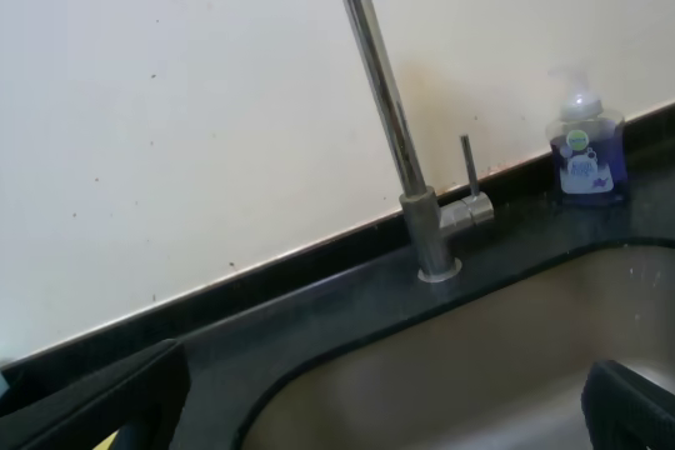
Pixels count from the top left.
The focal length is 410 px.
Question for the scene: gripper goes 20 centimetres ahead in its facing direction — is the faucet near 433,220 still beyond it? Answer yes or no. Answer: yes
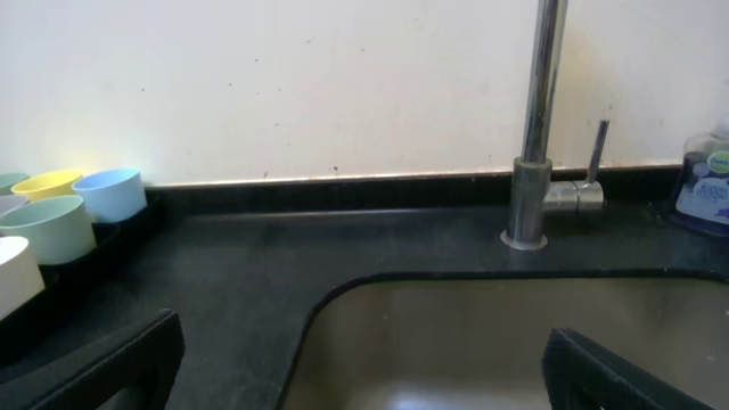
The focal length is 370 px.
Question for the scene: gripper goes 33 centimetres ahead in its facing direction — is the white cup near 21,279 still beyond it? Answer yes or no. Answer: no
